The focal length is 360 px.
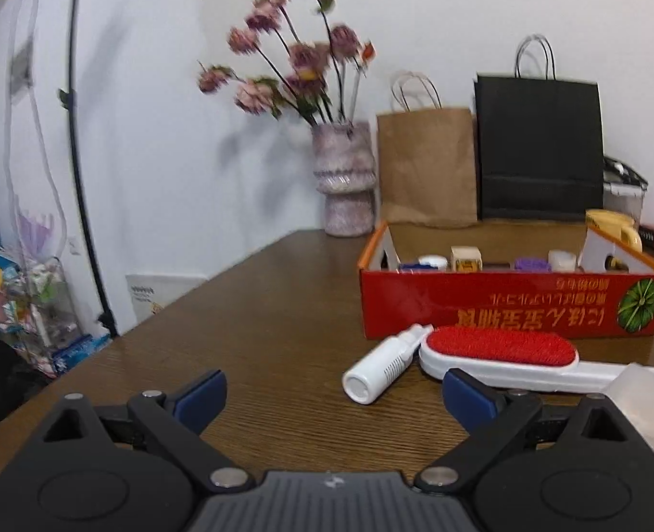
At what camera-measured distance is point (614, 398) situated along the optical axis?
0.154 meters

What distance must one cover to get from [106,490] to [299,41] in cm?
92.0

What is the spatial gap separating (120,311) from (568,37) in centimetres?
173.6

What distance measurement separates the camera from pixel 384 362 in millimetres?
258

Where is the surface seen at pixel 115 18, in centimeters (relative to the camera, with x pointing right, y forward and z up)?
(-77.2, 90.0, 91.1)

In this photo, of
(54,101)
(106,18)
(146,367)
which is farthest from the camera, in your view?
(54,101)

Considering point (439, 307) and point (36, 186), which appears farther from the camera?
point (36, 186)

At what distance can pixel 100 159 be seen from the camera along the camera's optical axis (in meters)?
1.108

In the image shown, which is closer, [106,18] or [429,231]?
[429,231]

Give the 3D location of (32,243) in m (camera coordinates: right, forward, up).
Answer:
(-1.618, 1.478, 0.148)

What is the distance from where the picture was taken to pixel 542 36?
22.02 inches

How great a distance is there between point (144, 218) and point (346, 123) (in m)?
0.796

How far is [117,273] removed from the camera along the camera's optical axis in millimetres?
1253

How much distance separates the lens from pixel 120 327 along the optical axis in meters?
1.360

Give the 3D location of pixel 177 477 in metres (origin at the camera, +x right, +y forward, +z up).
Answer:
(-0.028, 0.054, -0.039)

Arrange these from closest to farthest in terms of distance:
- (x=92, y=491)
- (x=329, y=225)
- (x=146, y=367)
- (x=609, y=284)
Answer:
(x=92, y=491) < (x=609, y=284) < (x=146, y=367) < (x=329, y=225)

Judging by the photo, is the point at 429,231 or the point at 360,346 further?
the point at 429,231

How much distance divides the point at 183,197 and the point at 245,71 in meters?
0.416

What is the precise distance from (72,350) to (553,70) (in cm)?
196.9

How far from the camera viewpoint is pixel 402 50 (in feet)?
2.251

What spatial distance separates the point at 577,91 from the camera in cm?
49.4

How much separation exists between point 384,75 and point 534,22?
0.379m

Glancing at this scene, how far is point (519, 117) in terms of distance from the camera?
0.560m
